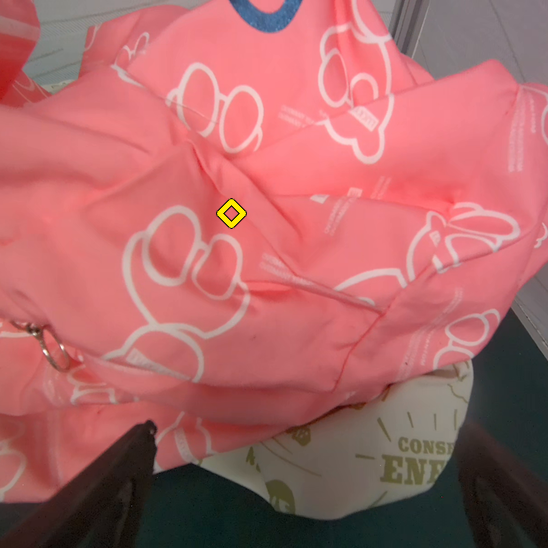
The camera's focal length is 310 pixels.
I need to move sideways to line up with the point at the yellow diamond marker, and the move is two centimetres left.
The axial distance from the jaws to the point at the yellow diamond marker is four centimetres.
